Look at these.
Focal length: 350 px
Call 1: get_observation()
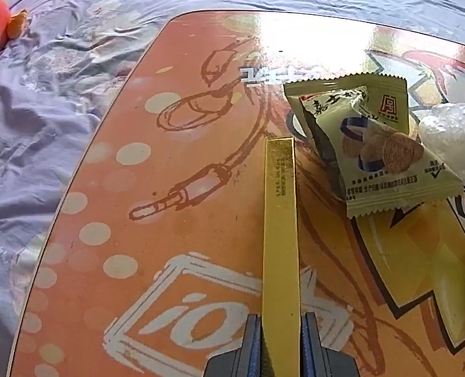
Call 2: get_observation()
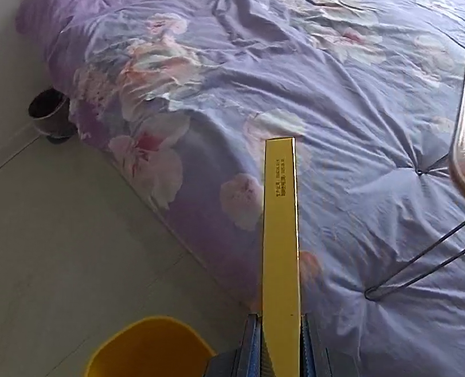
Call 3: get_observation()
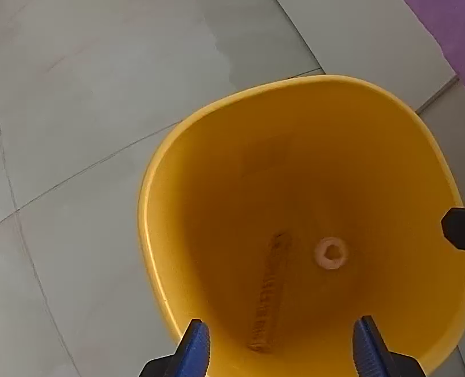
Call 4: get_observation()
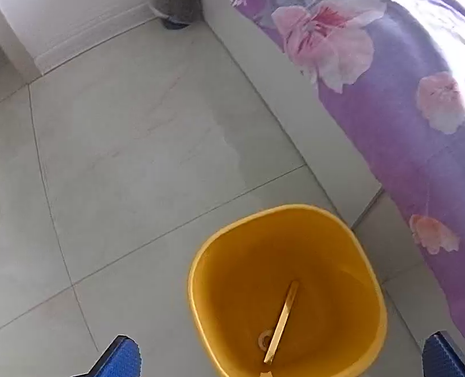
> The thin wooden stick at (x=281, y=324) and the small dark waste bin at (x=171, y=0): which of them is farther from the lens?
The small dark waste bin
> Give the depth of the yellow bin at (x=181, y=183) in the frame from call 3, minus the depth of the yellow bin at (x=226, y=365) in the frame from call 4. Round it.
-11 centimeters
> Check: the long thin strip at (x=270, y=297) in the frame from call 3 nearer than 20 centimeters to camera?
No
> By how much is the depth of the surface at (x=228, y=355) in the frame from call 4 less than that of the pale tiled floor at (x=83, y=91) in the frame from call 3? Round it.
22 centimeters
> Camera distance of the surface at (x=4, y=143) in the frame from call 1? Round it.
Around 58 centimeters
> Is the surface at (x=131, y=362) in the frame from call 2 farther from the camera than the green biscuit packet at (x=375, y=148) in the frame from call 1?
Yes
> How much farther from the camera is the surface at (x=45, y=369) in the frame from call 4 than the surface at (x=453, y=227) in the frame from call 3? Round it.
58 centimeters
